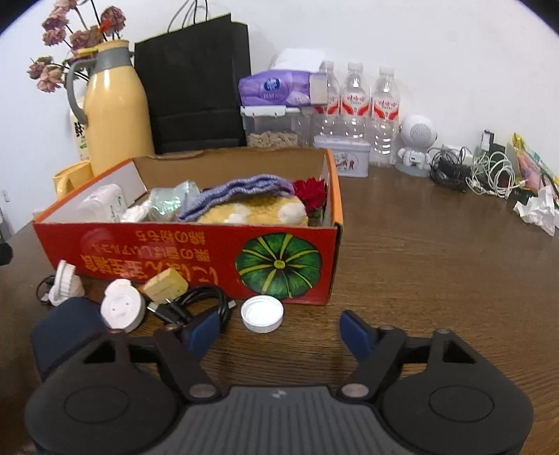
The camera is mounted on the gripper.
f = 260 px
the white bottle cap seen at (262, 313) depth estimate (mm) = 181
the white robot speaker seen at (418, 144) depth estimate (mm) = 458
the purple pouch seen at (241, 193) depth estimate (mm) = 197
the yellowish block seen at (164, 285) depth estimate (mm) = 186
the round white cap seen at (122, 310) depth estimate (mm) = 176
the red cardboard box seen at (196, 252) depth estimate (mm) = 179
